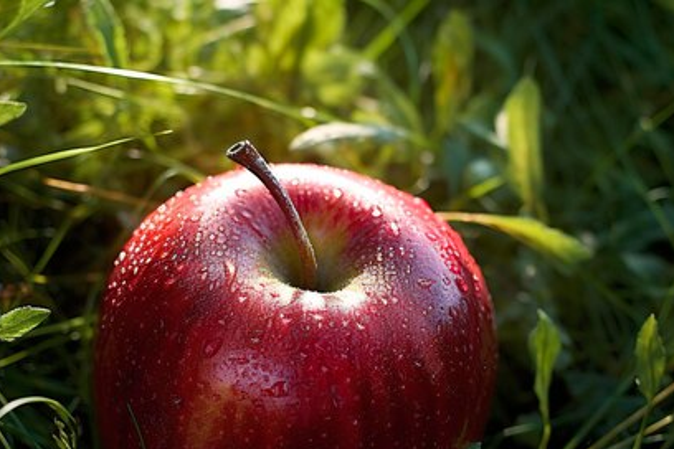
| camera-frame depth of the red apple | 275 mm. |
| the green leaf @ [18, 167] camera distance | 288 mm. |
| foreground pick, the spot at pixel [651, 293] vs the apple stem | The apple stem. |
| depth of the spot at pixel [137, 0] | 372 mm. |
